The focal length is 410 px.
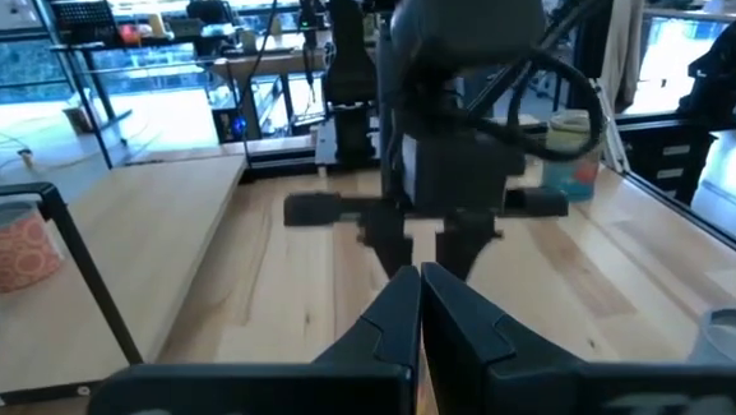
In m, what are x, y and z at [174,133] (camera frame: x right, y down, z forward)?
(-1.495, -0.571, 3.221)

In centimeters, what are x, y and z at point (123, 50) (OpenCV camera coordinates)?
(-202.8, -130.0, 345.7)

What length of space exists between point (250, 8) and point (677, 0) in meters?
3.087

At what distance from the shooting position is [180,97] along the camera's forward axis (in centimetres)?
366.8

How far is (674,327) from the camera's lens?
32.6 cm

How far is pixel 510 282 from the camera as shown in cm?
39.0

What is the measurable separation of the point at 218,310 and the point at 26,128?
4.760 m

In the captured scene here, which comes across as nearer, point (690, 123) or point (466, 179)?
point (466, 179)

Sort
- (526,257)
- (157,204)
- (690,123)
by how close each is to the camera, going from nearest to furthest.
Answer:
(526,257) → (157,204) → (690,123)

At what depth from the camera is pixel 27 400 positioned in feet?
0.890

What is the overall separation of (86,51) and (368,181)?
12.815 feet

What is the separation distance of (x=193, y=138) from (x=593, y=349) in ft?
10.507

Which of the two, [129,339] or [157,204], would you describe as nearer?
[129,339]

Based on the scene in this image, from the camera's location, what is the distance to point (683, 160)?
0.690 meters

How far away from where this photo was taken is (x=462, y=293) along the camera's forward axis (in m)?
0.085

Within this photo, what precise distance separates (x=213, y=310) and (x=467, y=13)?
339 mm

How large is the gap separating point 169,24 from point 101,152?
1.168 metres

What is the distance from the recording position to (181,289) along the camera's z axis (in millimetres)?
353

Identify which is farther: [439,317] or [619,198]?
[619,198]

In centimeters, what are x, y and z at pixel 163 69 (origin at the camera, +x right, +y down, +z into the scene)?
(-173.0, -116.9, 353.7)

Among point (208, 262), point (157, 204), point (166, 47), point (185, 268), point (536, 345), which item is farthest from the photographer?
point (166, 47)

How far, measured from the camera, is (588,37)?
59.8 cm

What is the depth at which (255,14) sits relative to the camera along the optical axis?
11.211 ft
